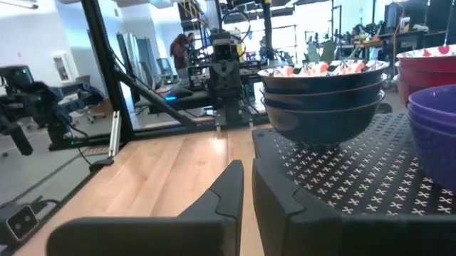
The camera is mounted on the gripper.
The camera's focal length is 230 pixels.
my fingertips and the bluish bowl at column 317, row 128, less than 6 centimeters apart?
Answer: no
